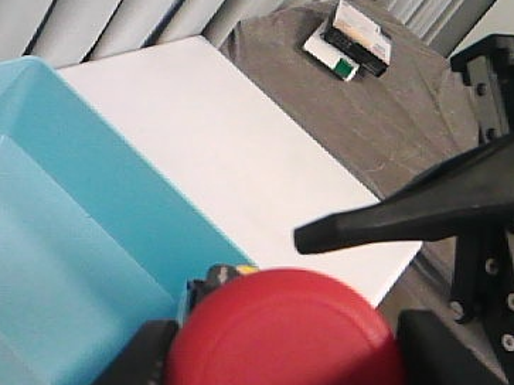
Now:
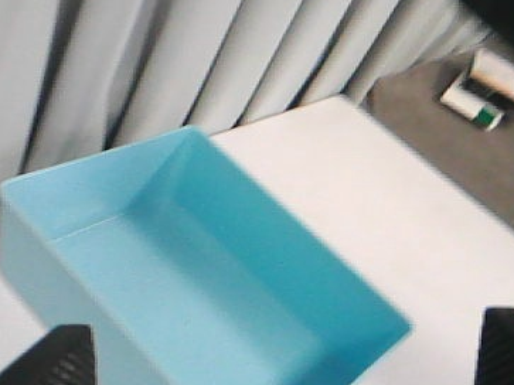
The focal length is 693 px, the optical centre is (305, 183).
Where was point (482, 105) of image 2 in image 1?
[340, 56]
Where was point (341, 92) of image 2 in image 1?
[201, 33]
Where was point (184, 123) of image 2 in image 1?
[26, 53]
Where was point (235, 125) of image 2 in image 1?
[85, 59]
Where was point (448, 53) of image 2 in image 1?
[311, 0]
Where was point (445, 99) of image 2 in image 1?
[306, 48]
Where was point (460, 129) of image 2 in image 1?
[319, 79]
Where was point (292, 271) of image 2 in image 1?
[141, 217]
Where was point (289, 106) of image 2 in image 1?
[145, 44]
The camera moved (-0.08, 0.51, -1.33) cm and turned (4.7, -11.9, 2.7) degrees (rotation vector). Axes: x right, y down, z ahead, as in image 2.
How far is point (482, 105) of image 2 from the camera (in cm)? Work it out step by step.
In image 1: (340, 56)
Lens distortion: small
Without the rotation = (340, 56) rotated by (-4.7, 11.9, -2.7) degrees = (482, 106)
Disparity in y = 106 - 105 = 1 px, too small to triangulate
Depth ≈ 136.3 cm
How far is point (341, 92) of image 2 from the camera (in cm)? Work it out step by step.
In image 1: (201, 33)
Lens distortion: small
Without the rotation = (201, 33) rotated by (-4.7, 11.9, -2.7) degrees = (341, 95)
Disparity in y = 95 - 92 = 3 px, too small to triangulate
Depth ≈ 120.9 cm
